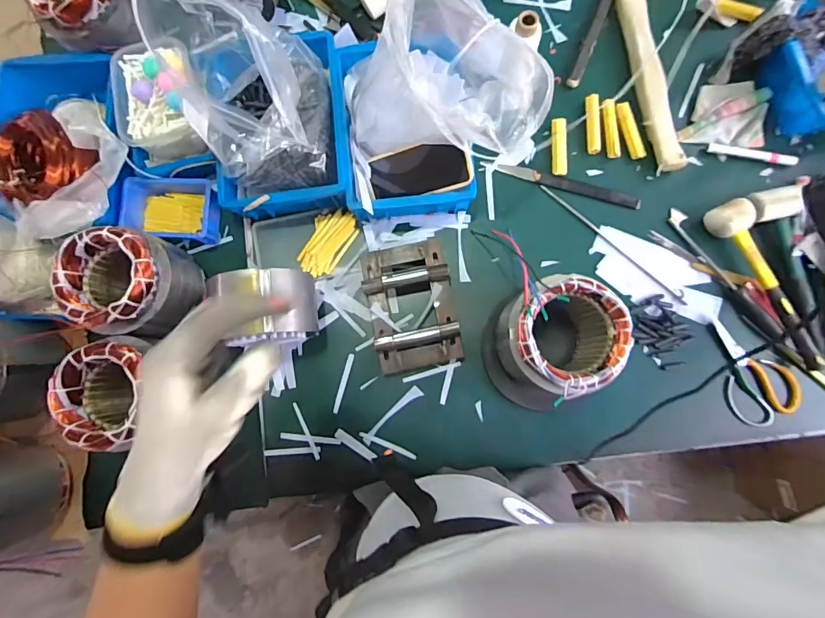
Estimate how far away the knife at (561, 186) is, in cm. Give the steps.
Opposite edges: (497, 166), (640, 204)
Actual span across the line of sight: about 24.8 cm
Span in pixels = sqrt((640 - 497)^2 + (204 - 166)^2) = 148 px
Focal length: about 440 px
Depth = focal length * actual span / span in pixels = 440 * 24.8 / 148 = 73.7 cm
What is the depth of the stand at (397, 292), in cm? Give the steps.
Opposite edges: (400, 245), (424, 370)
Actual span across the line of sight: about 20.3 cm
Span in pixels = sqrt((424 - 400)^2 + (370 - 245)^2) = 127 px
Depth = focal length * actual span / span in pixels = 440 * 20.3 / 127 = 70.3 cm
